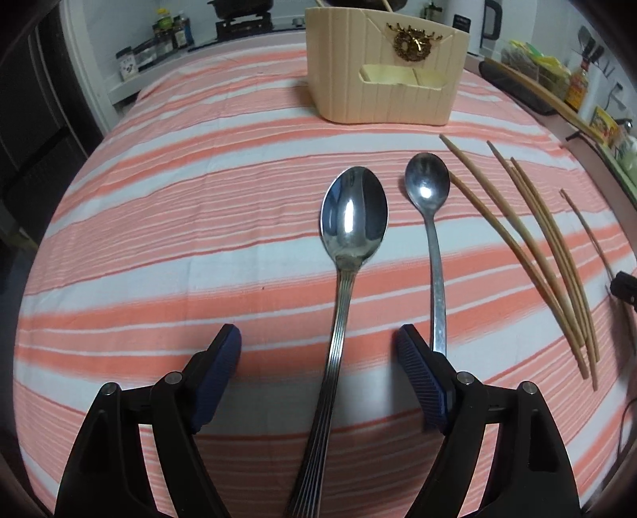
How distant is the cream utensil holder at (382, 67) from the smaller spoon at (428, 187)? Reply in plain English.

About 126 mm.

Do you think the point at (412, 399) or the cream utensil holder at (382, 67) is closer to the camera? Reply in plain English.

The point at (412, 399) is closest.

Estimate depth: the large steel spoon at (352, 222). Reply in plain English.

Somewhere near 134 mm.

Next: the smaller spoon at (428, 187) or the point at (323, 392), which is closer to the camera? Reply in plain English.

The point at (323, 392), I think.

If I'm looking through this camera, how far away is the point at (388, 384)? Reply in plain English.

Approximately 103 mm.

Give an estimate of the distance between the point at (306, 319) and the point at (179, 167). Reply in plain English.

Looks like 187 mm.

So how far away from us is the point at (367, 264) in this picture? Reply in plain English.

Looks like 137 mm.

